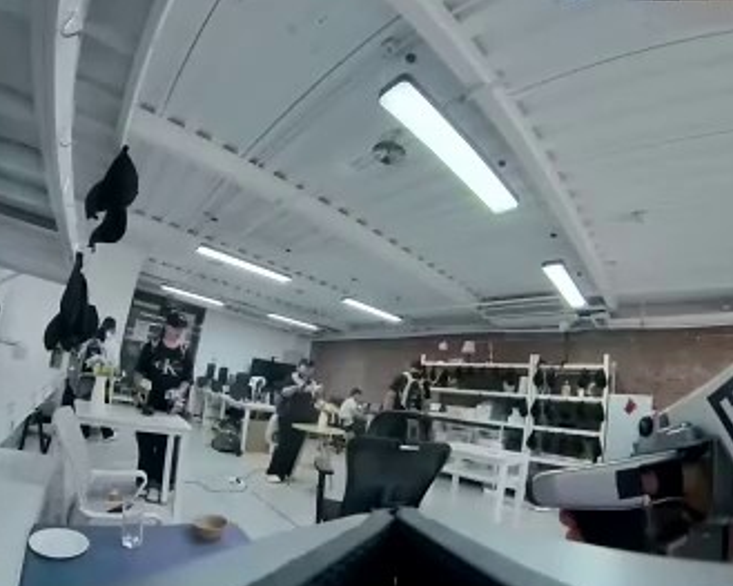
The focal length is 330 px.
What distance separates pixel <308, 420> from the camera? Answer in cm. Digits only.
371.6
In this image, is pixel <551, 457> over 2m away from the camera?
Yes.
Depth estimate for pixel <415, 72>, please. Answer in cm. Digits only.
176.6
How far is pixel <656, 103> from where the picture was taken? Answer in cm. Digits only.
144.9
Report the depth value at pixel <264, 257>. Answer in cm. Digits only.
480.9
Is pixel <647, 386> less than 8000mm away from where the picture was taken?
Yes.
